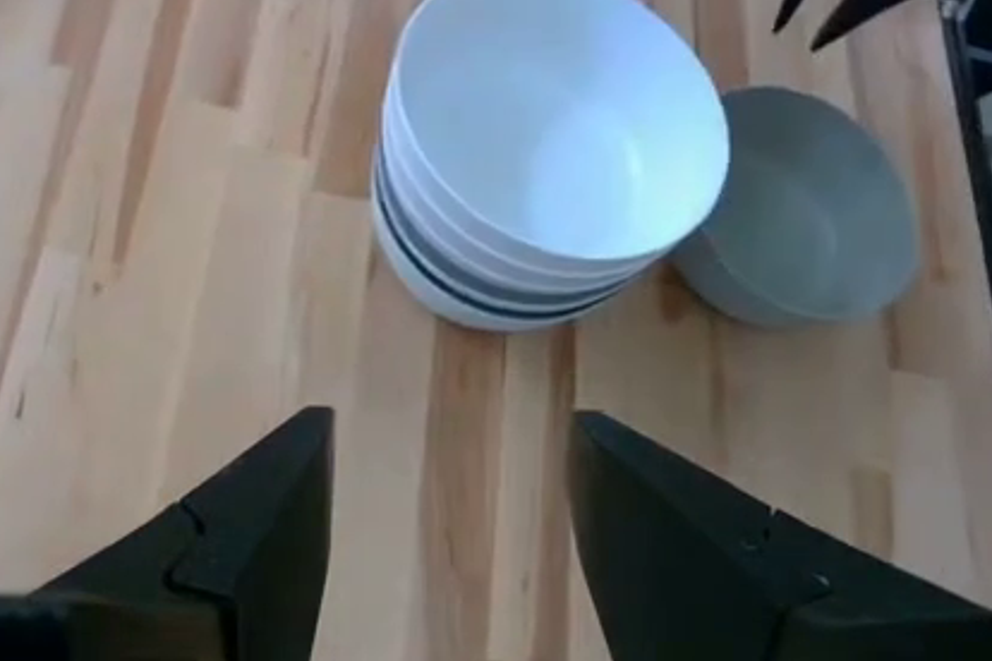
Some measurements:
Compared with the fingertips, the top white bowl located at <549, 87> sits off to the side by 3 in right.
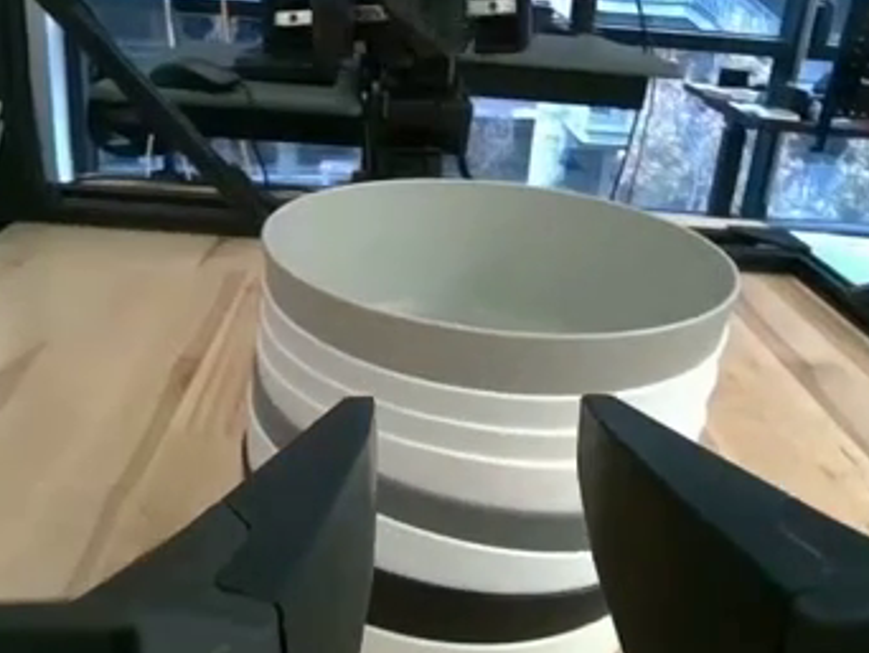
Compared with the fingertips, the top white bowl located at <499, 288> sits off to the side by 1 in right.
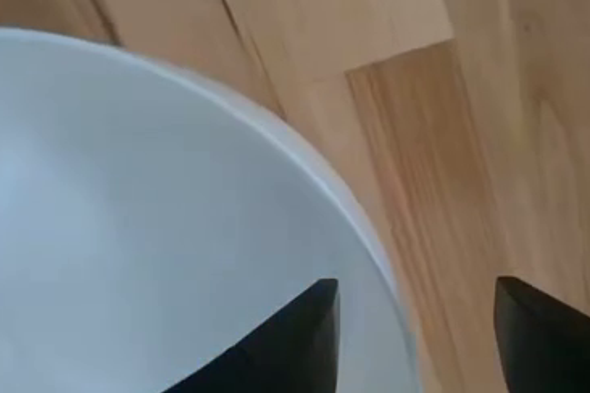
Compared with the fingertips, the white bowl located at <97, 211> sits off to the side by 4 in left.
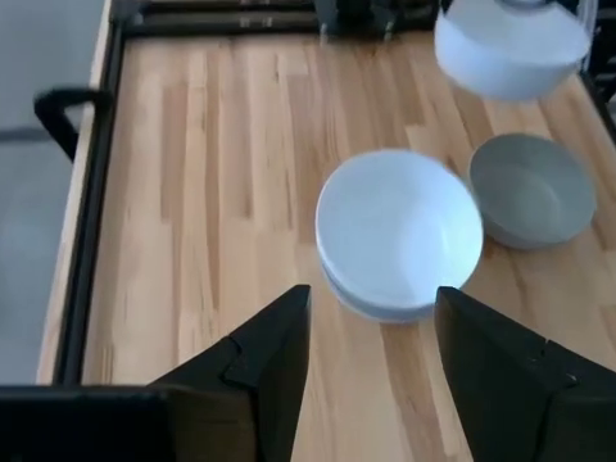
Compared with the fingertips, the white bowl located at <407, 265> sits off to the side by 2 in right.
